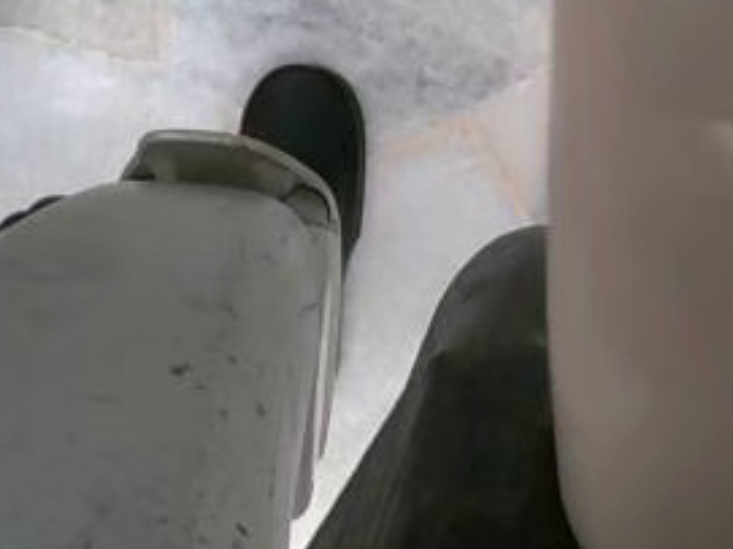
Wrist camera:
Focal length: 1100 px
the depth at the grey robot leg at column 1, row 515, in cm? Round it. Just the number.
12
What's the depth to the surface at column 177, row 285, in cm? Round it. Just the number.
17
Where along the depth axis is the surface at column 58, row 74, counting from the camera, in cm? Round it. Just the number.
62
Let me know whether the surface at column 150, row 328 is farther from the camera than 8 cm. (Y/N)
Y
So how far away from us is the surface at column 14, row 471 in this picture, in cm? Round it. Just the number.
12
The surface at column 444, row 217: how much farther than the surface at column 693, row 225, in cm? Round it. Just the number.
57
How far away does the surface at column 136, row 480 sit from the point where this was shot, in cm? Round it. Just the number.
12
